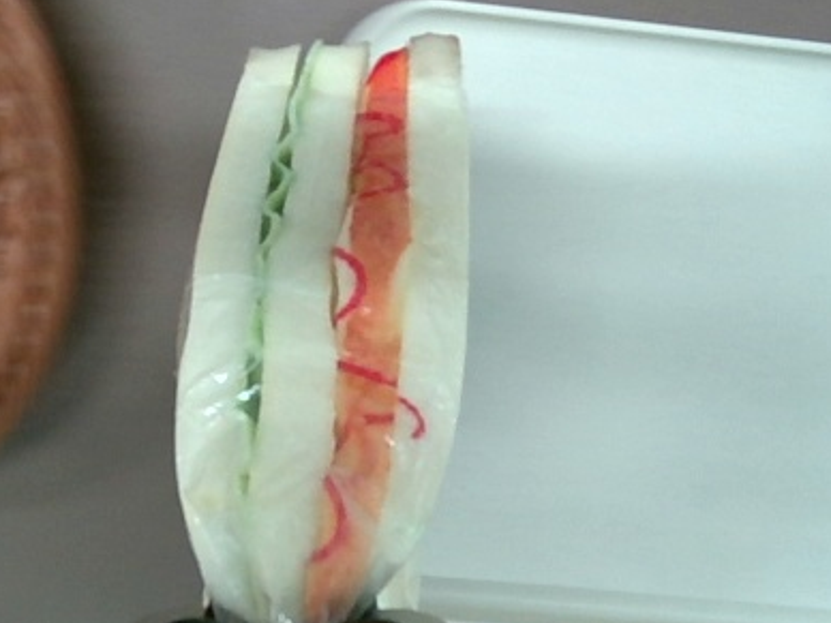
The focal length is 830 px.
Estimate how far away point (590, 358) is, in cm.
34.3
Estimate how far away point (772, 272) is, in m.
0.330
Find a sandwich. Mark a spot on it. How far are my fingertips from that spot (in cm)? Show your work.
Where the fingertips would meet: at (308, 572), depth ≈ 16.3 cm
Sandwich: at (322, 360), depth ≈ 13.5 cm
Ahead = object depth − fingertip depth = 13.5 − 16.3 = -2.8 cm
Right of the fingertips ≈ 0.4 cm
Down from the fingertips ≈ -4.4 cm
Distance = √(ahead² + right² + down²) = √((-2.8)² + 0.4² + (-4.4)²) = 5.2 cm
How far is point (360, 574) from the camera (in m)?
0.127
